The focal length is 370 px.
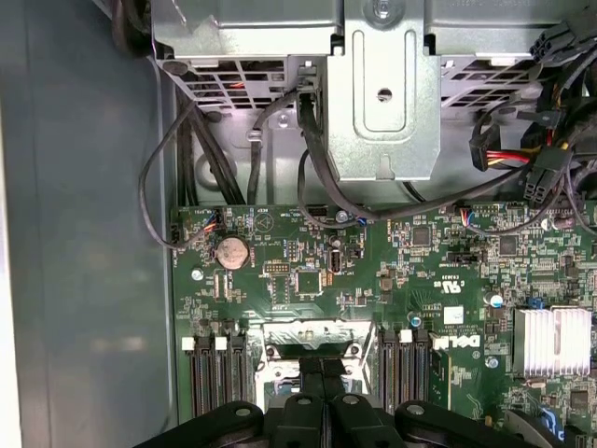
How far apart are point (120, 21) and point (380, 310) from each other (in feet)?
0.693

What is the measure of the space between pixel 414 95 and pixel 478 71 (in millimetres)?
47

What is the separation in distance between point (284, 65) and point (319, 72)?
16mm

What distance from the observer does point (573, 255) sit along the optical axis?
243mm

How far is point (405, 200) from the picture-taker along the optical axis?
0.253m

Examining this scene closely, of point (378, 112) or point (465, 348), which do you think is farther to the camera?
point (465, 348)

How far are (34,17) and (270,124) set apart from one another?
5.69 inches

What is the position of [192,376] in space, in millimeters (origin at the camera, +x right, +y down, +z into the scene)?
(-69, 97, 241)

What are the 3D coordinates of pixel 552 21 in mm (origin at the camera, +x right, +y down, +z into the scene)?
(108, -87, 154)

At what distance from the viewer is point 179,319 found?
243mm

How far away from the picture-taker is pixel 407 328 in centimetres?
24.5

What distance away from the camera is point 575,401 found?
249 mm

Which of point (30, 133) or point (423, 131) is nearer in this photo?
point (30, 133)

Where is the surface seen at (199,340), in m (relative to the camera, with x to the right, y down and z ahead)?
(-0.061, 0.068, 0.225)

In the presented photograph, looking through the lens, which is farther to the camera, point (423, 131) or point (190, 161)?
point (190, 161)

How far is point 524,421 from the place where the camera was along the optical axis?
0.210 m

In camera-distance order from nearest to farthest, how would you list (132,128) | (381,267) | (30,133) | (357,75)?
(30,133)
(357,75)
(132,128)
(381,267)

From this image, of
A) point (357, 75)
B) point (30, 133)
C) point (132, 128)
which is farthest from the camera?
point (132, 128)

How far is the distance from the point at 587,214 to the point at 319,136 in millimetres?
200

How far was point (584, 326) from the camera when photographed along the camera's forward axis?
23.8 centimetres

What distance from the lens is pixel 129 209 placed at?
18.7 cm

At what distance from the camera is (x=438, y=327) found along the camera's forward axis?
0.804 feet

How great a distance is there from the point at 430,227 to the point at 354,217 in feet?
0.167
